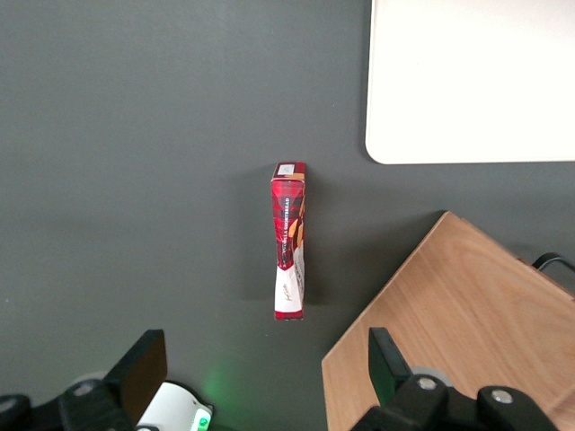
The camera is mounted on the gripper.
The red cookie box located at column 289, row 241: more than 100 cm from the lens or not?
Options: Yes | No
No
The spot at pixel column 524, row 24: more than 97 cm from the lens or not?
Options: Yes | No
No
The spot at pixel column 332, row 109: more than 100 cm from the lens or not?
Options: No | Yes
No
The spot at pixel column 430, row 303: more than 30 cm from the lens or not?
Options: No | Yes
Yes
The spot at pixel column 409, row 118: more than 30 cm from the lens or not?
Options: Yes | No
Yes
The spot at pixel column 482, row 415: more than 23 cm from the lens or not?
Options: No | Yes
No
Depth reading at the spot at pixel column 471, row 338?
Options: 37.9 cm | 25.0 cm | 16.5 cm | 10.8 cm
37.9 cm
